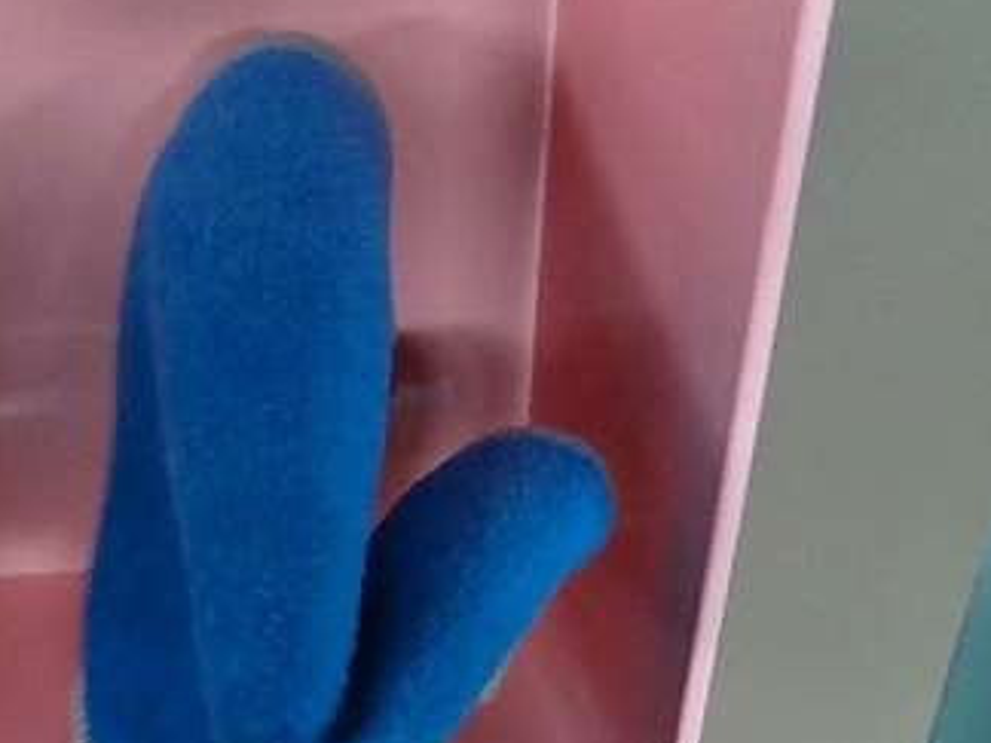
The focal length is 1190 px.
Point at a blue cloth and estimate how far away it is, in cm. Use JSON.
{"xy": [289, 652], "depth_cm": 14.5}
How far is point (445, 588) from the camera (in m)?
0.16
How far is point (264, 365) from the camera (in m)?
0.16
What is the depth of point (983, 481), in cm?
32.1
